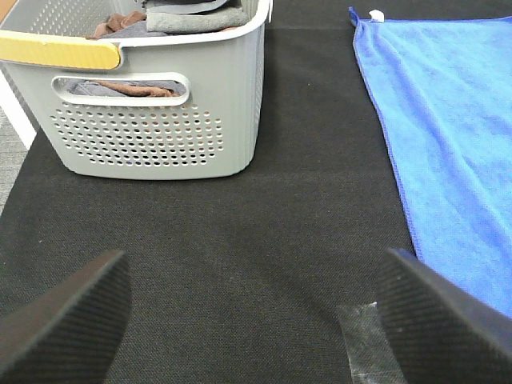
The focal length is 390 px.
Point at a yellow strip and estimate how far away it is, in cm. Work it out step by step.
Pixel: (59, 50)
Edges: (58, 66), (61, 36)
Size in the image = √((61 - 58)² + (66 - 36)²) = 30 px
Physical size ≈ 2.5 cm
Distance = focal length × physical size / size in the image = 390 × 2.5 / 30 = 32.5 cm
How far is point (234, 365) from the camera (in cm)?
33.2
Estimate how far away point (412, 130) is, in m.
0.513
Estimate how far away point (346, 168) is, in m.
0.473
